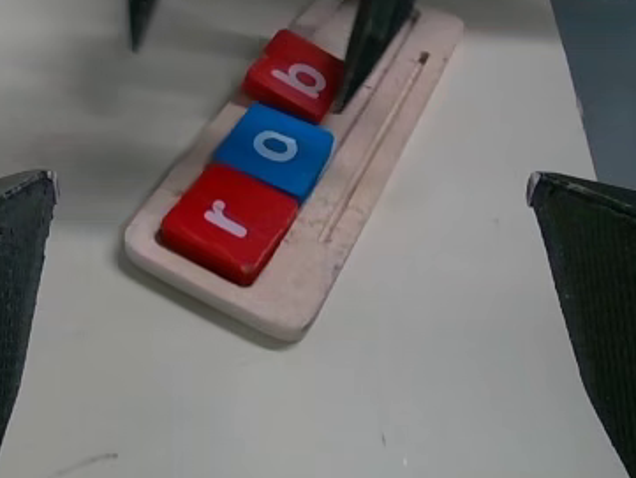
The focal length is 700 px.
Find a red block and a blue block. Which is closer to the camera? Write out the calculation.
Red block: at (228, 223), depth ≈ 20.4 cm
Blue block: at (284, 150), depth ≈ 22.5 cm
Comparison: 20.4 < 22.5
Closer: red block
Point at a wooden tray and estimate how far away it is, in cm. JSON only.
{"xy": [279, 306], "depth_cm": 19.3}
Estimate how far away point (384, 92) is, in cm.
26.3
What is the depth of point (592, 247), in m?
0.09
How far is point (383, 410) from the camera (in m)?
0.18
